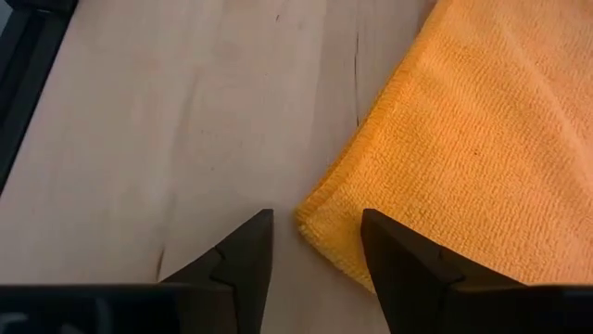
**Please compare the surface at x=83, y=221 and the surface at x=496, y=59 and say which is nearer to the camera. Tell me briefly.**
The surface at x=83, y=221, I think.

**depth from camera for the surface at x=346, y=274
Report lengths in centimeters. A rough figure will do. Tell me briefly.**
Close to 11 centimeters.

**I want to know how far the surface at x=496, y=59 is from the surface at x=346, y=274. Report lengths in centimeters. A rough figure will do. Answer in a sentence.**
My estimate is 13 centimeters.

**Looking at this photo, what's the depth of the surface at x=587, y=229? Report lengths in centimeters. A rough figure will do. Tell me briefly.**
13 centimeters, roughly.

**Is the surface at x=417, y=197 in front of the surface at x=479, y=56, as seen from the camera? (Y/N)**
Y.

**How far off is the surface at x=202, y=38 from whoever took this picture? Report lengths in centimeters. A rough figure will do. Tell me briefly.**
About 12 centimeters from the camera.

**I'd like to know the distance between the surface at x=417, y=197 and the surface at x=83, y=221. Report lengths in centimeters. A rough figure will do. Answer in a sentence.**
They're about 12 centimeters apart.

